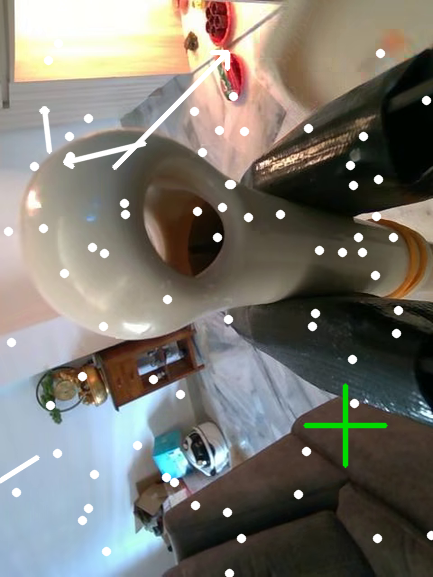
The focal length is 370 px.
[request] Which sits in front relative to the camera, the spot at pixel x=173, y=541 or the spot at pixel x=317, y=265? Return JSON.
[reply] {"value": "spot at pixel x=317, y=265"}
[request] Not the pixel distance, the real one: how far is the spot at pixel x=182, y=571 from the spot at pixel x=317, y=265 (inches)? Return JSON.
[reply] {"value_in": 33.0}
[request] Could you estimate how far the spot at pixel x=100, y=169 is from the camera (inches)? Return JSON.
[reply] {"value_in": 2.5}
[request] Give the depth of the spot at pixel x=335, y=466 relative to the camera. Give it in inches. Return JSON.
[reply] {"value_in": 31.3}
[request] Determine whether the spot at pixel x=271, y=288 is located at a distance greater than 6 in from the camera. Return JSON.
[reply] {"value": false}
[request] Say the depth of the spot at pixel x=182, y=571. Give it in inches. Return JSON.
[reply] {"value_in": 27.5}
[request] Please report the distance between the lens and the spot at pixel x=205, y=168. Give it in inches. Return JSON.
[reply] {"value_in": 2.5}
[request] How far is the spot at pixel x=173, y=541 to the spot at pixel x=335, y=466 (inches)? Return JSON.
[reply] {"value_in": 14.7}
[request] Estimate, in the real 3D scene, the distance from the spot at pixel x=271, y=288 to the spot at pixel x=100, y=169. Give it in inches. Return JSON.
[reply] {"value_in": 1.4}
